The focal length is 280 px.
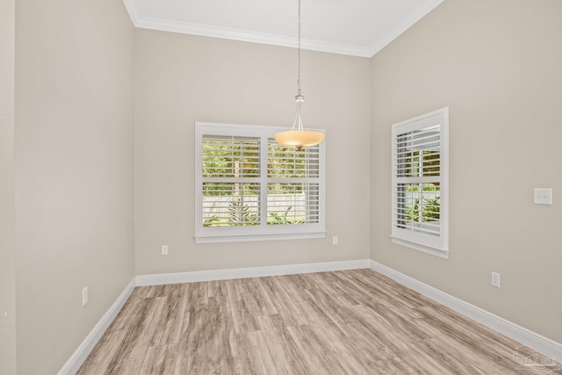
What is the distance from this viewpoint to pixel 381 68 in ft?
13.1

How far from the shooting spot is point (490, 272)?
8.13 feet

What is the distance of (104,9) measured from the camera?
2.44 m

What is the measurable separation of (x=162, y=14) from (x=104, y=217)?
248 centimetres

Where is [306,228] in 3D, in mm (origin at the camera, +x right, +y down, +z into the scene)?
(350, 578, 3961)

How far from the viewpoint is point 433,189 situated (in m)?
3.05

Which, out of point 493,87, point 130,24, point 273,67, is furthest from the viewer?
point 273,67

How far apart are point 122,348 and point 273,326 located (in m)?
1.19

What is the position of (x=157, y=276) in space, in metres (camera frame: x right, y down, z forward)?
(-1.53, 1.10, 3.51)

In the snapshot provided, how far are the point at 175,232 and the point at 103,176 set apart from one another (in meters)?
1.32

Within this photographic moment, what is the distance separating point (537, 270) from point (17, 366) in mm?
3244

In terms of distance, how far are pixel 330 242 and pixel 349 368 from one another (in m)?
2.24

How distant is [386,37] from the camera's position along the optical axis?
3797mm

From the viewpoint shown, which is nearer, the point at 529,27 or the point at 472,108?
the point at 529,27

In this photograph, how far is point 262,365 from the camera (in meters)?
1.94

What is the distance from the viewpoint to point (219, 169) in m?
3.62

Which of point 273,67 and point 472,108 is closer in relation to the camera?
point 472,108

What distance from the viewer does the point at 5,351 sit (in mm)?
1282

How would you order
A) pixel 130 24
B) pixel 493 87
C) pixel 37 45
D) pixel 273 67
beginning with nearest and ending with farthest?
pixel 37 45, pixel 493 87, pixel 130 24, pixel 273 67

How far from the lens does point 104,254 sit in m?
2.41

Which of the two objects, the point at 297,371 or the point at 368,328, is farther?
the point at 368,328

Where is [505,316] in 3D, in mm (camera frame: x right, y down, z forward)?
(1859, 1070, 2346)

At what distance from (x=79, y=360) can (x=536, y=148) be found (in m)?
3.60
